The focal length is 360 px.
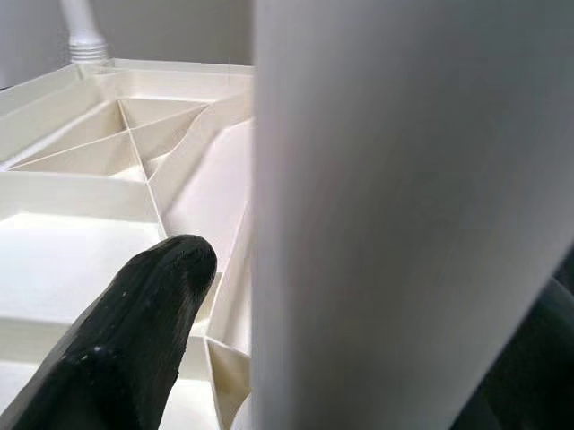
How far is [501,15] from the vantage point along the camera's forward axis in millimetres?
51

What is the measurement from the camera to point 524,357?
0.210 ft

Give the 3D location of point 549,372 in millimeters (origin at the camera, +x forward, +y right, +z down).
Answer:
(60, 44, 27)

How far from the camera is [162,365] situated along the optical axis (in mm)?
69

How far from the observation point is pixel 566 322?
0.061 meters

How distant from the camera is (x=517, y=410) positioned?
0.066 meters

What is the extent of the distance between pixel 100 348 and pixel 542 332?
74mm

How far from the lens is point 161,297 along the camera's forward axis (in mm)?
69

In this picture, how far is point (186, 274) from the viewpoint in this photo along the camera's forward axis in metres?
0.080

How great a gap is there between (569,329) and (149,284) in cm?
7.4

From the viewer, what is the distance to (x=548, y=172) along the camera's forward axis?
2.43 inches

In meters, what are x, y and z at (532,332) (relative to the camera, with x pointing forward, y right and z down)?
(0.064, 0.043, 0.022)

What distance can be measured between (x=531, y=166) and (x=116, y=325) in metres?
0.073

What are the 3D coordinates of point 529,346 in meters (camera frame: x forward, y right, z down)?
(0.063, 0.043, 0.024)

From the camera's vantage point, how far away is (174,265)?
7.6 centimetres
